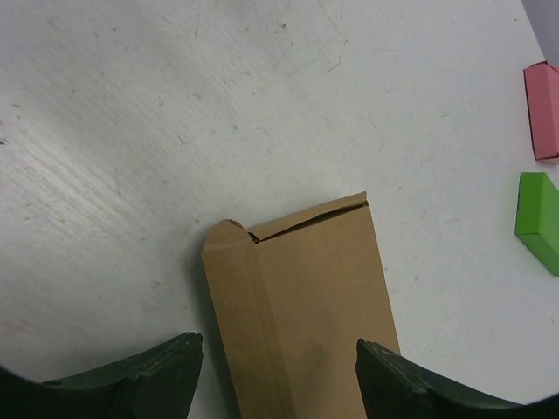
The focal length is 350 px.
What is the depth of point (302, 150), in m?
0.204
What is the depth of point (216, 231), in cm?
14.7
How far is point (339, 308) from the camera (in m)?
0.171
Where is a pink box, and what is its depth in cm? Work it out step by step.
Position in the image: (542, 74)
Opposite edges: (541, 62), (541, 161)
Span in the image = 161 - 62 = 99 px
Physical span ≈ 13.2 cm
Depth = focal length · physical span / span in the image = 350 · 13.2 / 99 = 46.7 cm
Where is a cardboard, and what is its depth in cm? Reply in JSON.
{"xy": [298, 287], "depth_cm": 15.6}
